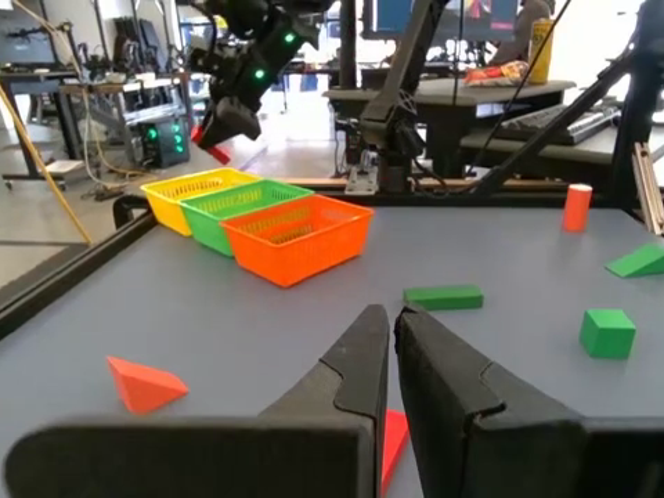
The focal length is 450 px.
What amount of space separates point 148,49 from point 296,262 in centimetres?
408.4

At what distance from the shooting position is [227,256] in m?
0.564

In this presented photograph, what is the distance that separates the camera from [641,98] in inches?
24.90

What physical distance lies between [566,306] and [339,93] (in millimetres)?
843

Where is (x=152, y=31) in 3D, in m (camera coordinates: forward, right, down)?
(3.899, -1.534, -1.870)

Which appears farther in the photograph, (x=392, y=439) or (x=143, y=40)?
(x=143, y=40)

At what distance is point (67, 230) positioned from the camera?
3098mm

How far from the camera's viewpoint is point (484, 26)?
1.408 metres

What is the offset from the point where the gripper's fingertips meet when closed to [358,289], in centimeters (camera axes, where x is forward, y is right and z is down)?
(36.5, 1.4, 2.3)

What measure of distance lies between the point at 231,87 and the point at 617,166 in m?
0.586

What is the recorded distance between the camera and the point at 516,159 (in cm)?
70.0

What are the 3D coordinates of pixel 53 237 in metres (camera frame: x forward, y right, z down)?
(2.991, -1.825, -0.077)

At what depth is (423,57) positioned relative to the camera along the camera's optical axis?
2.310 feet

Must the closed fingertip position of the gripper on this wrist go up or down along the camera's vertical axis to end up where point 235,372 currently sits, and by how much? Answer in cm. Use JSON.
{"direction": "down", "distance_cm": 7.8}

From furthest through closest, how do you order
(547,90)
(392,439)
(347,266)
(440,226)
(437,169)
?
(547,90), (437,169), (440,226), (347,266), (392,439)

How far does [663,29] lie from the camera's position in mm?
596

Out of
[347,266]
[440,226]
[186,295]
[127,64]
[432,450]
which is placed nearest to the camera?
[432,450]

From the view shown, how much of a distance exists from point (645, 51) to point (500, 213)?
0.298 meters

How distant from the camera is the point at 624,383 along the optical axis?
0.322 m

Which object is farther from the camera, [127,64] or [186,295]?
[127,64]

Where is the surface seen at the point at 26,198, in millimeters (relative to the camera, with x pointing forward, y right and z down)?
(3797, -2531, -419)

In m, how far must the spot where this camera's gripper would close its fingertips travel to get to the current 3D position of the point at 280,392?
0.247

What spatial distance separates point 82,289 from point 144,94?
4.070 m

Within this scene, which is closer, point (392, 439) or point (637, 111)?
point (392, 439)

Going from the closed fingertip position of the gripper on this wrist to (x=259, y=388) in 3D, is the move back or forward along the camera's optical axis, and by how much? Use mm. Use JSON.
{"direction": "forward", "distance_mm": 232}

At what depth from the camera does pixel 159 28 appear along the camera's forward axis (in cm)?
413.1

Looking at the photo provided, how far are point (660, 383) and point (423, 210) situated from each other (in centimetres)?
42.2
